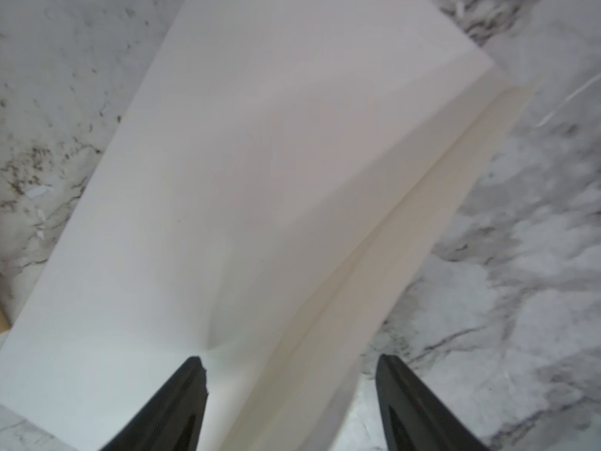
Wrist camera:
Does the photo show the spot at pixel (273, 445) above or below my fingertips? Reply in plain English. The spot at pixel (273, 445) appears below the fingertips in the photo.
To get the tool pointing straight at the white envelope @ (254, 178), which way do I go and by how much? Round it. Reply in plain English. Jog 1 inch left and 2 inches up.
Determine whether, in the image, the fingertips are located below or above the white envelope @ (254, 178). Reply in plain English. The fingertips appear below the white envelope @ (254, 178) in the image.
